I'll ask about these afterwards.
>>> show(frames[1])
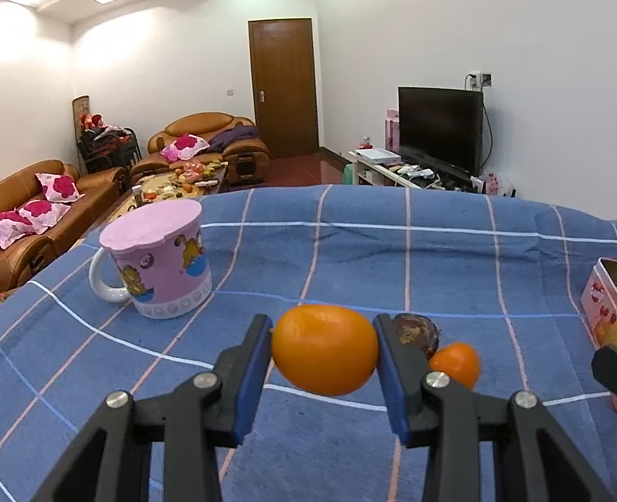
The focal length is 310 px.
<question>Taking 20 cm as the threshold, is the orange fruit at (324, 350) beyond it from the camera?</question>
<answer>No</answer>
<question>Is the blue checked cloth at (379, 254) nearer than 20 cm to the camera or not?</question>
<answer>No</answer>
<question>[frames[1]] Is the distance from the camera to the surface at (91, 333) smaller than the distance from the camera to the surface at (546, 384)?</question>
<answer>No</answer>
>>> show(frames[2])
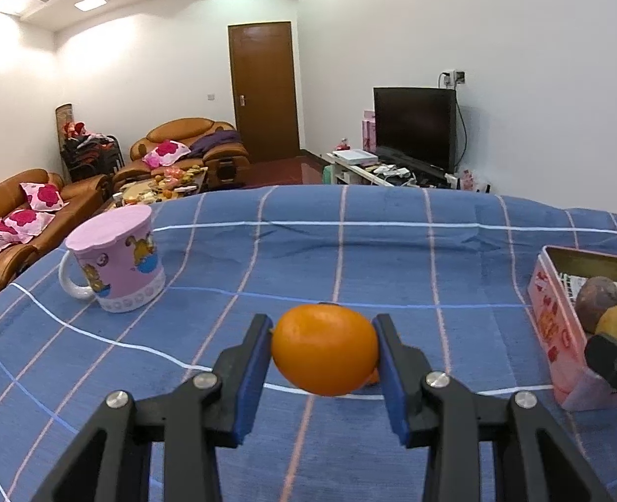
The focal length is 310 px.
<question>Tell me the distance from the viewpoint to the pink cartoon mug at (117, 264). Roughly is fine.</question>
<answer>About 24 cm</answer>
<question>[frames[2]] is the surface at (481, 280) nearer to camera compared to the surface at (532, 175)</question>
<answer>Yes</answer>
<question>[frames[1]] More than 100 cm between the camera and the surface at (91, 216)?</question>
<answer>Yes</answer>
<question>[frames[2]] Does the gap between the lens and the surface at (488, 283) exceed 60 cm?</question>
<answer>No</answer>
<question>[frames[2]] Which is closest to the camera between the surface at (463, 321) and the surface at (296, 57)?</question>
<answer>The surface at (463, 321)</answer>
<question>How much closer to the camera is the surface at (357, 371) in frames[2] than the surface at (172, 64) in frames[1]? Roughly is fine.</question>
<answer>314 cm</answer>
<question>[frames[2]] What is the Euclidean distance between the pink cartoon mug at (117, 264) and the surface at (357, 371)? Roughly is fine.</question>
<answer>About 25 cm</answer>
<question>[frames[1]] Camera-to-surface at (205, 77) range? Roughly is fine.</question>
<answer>About 345 cm</answer>
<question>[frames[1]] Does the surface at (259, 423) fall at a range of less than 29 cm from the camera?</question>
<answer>Yes</answer>
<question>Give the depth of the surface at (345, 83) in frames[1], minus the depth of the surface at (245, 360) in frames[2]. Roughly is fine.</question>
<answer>297 cm</answer>
